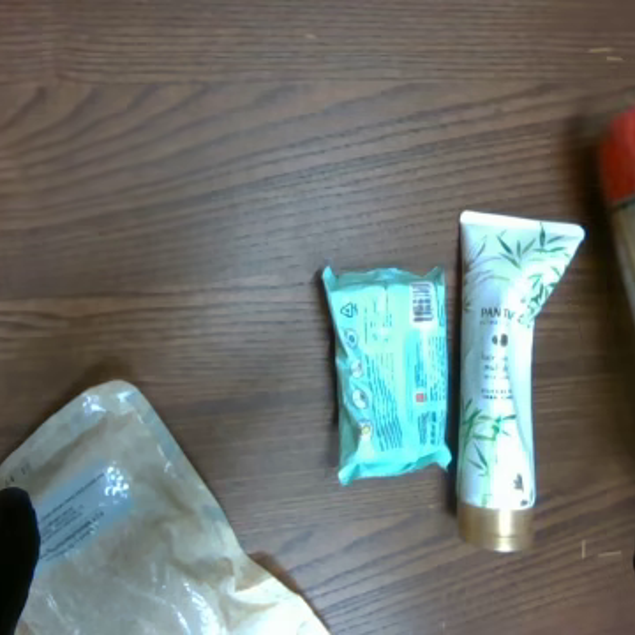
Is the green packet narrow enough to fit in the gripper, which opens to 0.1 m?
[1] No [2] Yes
[2] Yes
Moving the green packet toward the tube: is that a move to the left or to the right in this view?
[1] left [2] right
[2] right
